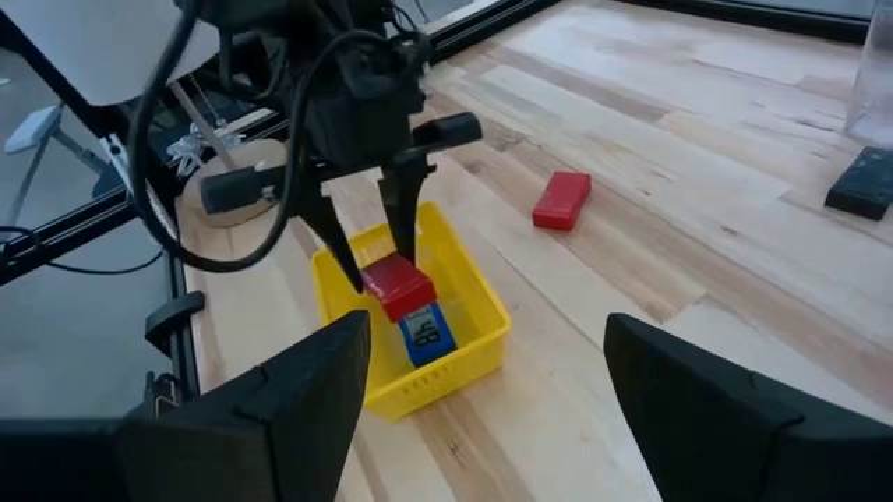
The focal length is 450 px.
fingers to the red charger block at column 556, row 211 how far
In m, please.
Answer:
Around 0.303m.
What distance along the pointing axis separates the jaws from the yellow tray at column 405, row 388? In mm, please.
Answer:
Around 134mm.
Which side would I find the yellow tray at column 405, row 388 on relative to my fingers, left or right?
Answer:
Left.
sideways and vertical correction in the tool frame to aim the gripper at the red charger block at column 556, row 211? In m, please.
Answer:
Right: 0.085m, down: 0.048m.
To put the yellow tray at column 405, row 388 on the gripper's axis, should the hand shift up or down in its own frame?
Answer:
Down.
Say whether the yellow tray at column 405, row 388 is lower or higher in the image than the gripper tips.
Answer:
Lower.
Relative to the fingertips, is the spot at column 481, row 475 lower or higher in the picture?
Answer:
Lower.
